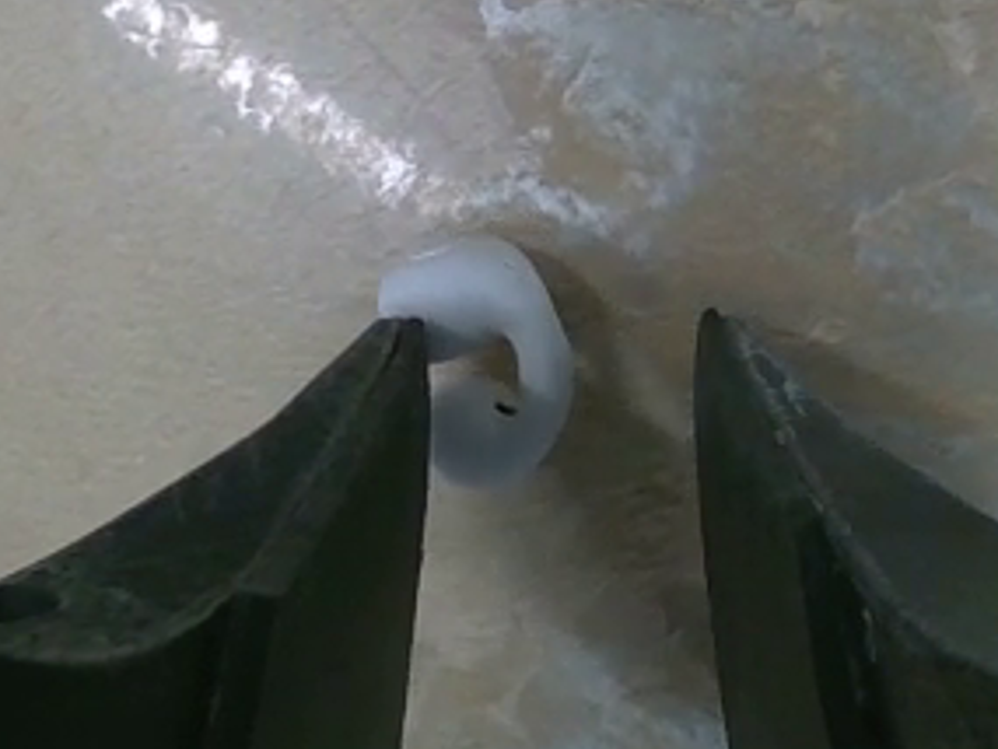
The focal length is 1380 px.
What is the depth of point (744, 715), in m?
0.10
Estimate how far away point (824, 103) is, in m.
0.15
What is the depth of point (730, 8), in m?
0.15
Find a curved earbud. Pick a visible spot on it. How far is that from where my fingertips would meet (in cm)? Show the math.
Where the fingertips would meet: at (561, 344), depth ≈ 14.9 cm
Curved earbud: at (470, 295), depth ≈ 15.5 cm
Ahead = object depth - fingertip depth = 15.5 - 14.9 = 0.6 cm
Right of the fingertips ≈ -1.0 cm
Down from the fingertips ≈ -0.5 cm
Total distance = sqrt(ahead^2 + right^2 + down^2) = sqrt(0.6^2 + (-1.0)^2 + (-0.5)^2) = 1.3 cm
